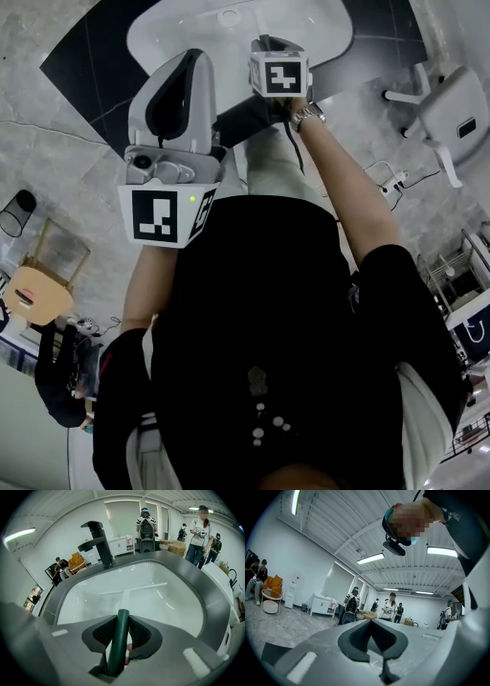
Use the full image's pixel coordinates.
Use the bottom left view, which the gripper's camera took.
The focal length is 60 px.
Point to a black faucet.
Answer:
(99, 541)

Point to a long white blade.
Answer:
(132, 589)

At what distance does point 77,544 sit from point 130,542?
2.172m

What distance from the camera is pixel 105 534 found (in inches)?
71.03

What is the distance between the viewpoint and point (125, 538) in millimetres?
1748

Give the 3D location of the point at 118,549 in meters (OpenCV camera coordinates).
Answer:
(-0.206, -1.435, 2.015)

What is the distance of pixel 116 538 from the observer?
67.26 inches

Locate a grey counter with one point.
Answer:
[214,601]

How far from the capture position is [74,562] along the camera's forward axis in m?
2.060

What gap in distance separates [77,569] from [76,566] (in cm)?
26.9

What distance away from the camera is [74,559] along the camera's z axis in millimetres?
1969

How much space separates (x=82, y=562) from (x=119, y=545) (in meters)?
1.503

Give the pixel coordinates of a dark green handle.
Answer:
(119, 643)

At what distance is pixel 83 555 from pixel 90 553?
1.718ft

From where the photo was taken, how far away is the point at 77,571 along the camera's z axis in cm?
192.5

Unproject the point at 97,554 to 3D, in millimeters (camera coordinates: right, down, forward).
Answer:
(-1175, -1472, 2267)

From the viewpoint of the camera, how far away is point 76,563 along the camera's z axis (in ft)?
5.667

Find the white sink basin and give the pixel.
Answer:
(183,605)

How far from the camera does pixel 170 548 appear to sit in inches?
64.64
